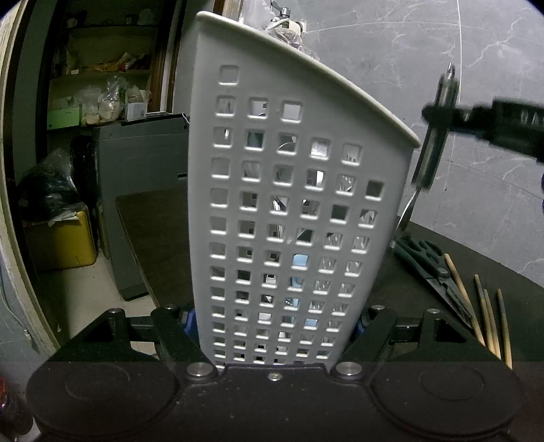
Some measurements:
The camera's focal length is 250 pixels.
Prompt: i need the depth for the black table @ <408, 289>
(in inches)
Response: 9.7 inches

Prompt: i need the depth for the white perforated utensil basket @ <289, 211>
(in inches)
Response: 3.1 inches

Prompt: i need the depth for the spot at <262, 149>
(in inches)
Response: 2.8 inches

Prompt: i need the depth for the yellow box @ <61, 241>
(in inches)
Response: 44.4 inches

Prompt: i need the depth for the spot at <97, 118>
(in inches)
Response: 52.3 inches

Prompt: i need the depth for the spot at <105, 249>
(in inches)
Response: 44.2 inches

